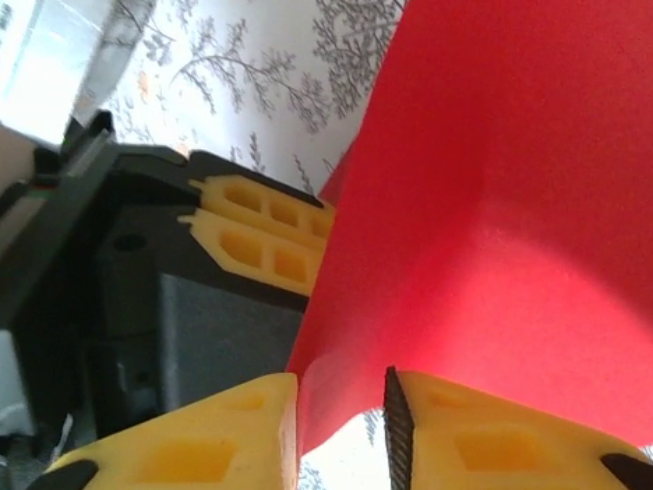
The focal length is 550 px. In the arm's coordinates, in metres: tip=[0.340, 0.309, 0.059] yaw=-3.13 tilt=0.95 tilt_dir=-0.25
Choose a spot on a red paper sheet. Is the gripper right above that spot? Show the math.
Red paper sheet: pixel (556, 240)
Spot straight below the gripper: (495, 325)
Gap right in the image ≈ 0.011 m
Gap up in the image ≈ 0.022 m
Image right, in the arm's axes = (cos(yaw), sin(yaw)) = (cos(-3.13), sin(-3.13)) = (-1.000, -0.012)
Image up, in the arm's axes = (-sin(yaw), cos(yaw)) = (0.012, -1.000)
Move = gap right * image right + gap up * image up = 0.011 * (-1.000, -0.012) + 0.022 * (0.012, -1.000) = (-0.011, -0.022) m
New position = tip + move = (0.340, 0.309) + (-0.011, -0.022) = (0.329, 0.287) m
Length of the move = sqrt((-0.011)^2 + (-0.022)^2) = 0.025 m
Lined up (within 0.02 m)? 0.025 >= 0.02, so no
